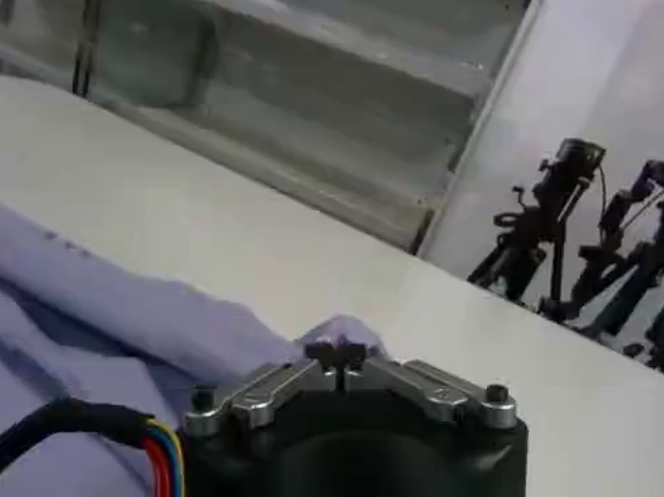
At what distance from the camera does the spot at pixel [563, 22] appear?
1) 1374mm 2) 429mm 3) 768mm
1)

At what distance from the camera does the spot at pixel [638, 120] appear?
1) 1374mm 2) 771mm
1)

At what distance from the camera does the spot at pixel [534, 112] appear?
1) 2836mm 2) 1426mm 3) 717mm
2)

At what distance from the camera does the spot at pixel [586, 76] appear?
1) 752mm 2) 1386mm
2)

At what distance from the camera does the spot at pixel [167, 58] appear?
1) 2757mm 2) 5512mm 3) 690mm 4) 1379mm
4)

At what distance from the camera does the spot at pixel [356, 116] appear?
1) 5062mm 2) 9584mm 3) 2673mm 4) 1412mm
4)

